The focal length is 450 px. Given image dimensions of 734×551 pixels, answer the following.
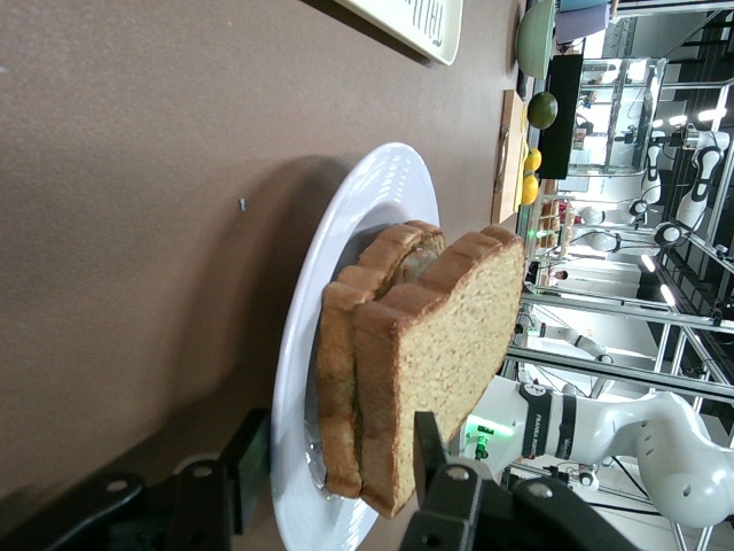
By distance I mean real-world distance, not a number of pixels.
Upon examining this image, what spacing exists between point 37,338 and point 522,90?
1.002 meters

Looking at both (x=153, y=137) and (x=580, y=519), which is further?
(x=153, y=137)

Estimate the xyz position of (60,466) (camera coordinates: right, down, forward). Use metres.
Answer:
(-0.080, 0.048, 0.114)

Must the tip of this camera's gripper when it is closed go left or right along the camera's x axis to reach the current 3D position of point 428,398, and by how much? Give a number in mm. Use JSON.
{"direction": "right", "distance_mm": 36}

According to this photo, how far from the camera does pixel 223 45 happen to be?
0.147 metres

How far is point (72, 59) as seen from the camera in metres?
0.104

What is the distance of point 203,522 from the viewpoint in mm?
91

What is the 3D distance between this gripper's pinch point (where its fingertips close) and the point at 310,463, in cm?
3.2

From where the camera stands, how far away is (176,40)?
13.0 centimetres

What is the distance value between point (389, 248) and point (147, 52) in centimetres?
12.5

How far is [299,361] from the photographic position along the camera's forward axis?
0.495 feet

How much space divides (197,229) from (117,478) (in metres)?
0.077

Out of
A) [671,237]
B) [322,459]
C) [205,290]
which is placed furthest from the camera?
[671,237]

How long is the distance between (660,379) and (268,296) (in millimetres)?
1464

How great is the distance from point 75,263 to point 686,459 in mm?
805

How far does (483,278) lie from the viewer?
0.686 ft

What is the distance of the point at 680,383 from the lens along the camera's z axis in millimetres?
1286

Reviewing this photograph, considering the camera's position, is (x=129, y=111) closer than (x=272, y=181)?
Yes

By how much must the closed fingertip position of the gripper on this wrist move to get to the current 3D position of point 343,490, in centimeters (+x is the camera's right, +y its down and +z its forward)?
(-0.2, 3.6, 4.3)

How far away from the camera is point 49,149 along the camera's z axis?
0.102m

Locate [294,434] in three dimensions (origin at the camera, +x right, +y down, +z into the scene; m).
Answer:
(-0.027, 0.054, 0.157)

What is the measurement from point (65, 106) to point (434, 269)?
5.49 inches

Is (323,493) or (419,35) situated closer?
(323,493)

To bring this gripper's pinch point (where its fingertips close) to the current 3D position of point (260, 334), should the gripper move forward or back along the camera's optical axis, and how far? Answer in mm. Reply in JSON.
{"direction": "forward", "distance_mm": 24}

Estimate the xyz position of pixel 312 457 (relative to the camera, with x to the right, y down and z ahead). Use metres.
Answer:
(-0.025, 0.077, 0.192)

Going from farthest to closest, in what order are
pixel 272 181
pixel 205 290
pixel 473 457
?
pixel 473 457 → pixel 272 181 → pixel 205 290

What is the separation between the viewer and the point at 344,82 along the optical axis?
9.02 inches
